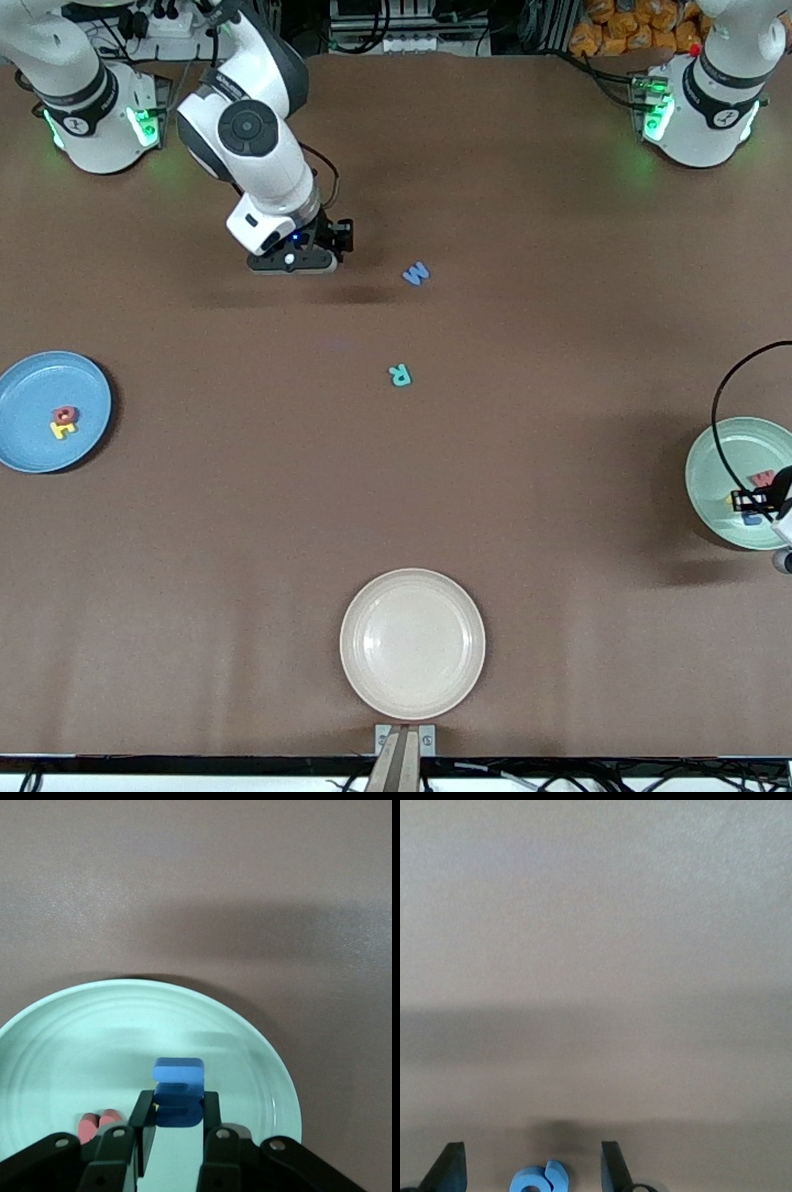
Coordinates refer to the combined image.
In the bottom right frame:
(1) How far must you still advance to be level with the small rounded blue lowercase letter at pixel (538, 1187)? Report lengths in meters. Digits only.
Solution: 0.030
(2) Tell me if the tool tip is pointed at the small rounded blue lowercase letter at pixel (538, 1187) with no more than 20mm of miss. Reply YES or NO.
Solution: NO
